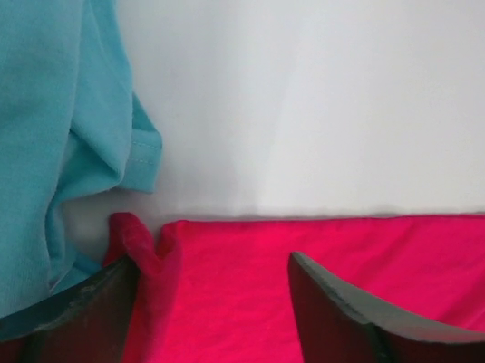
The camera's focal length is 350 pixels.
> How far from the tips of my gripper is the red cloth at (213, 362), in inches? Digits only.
3.2
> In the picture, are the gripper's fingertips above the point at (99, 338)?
yes
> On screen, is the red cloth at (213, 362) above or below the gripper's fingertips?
below
